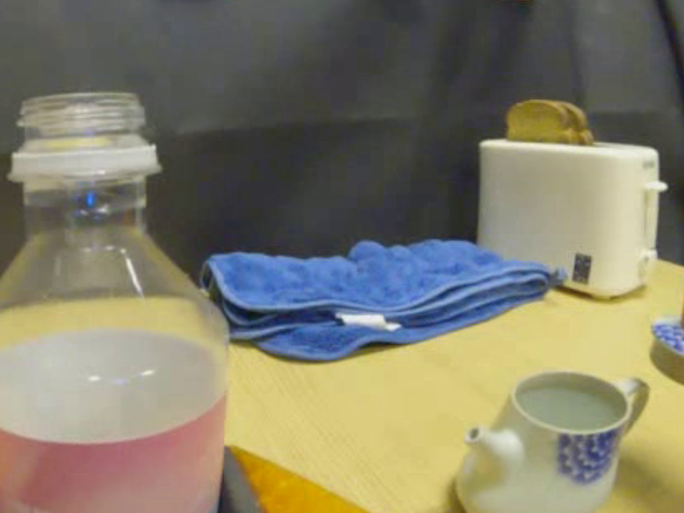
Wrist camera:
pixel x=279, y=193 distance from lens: 23.2 inches
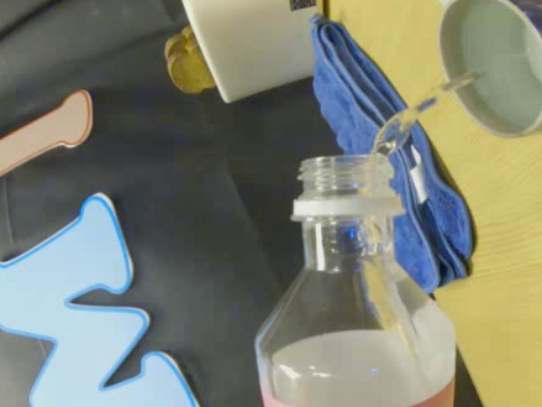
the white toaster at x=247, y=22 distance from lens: 17.4 inches
